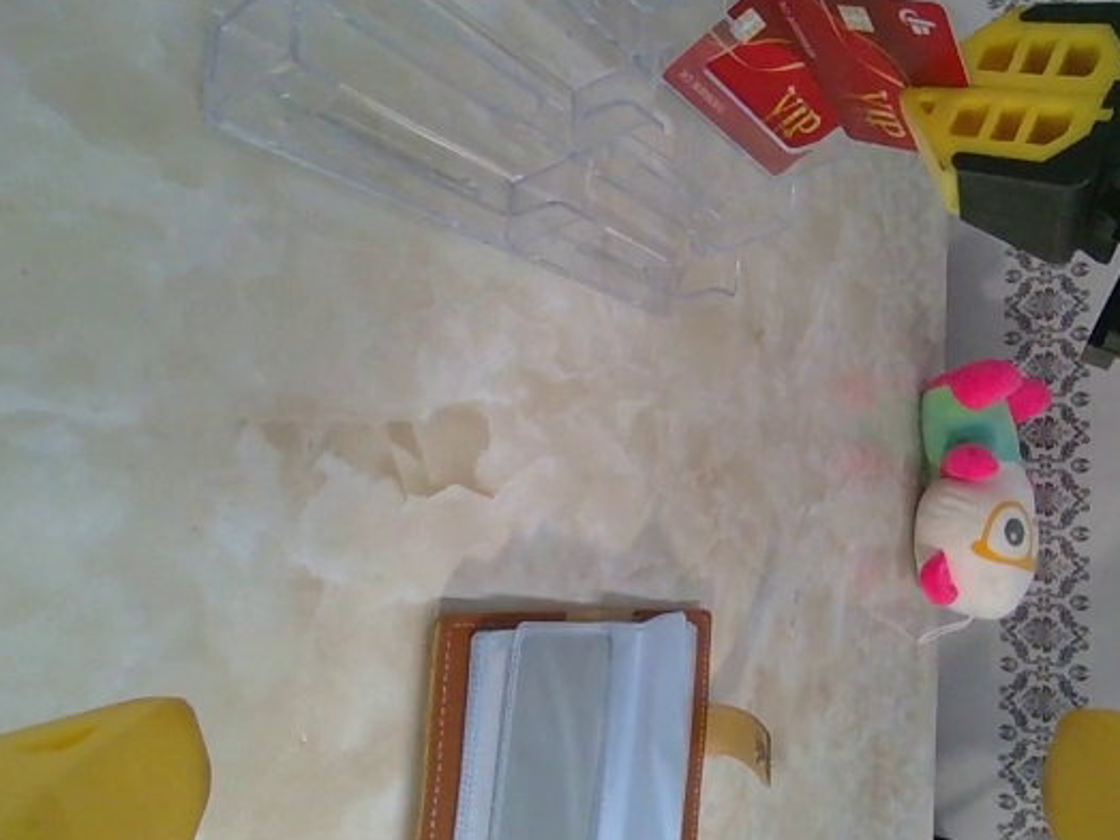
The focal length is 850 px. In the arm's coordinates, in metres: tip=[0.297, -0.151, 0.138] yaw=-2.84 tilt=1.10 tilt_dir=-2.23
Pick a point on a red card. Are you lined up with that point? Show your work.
Red card: at (872, 52)
Spot straight below the gripper: (75, 642)
Error right in the picture: about 0.154 m
Error up in the picture: about 0.159 m
Picture right, in the arm's axes = (cos(yaw), sin(yaw)) = (cos(-2.84), sin(-2.84)) = (-0.955, -0.297)
Picture up, in the arm's axes = (-sin(yaw), cos(yaw)) = (0.297, -0.955)
Move = error right * picture right + error up * picture up = 0.154 * (-0.955, -0.297) + 0.159 * (0.297, -0.955) = (-0.100, -0.198) m
Goal = tip + move = (0.297, -0.151) + (-0.100, -0.198) = (0.197, -0.349) m
Distance to move = sqrt((-0.100)^2 + (-0.198)^2) = 0.222 m
Lined up (within 0.02 m)? 0.222 >= 0.02, so no
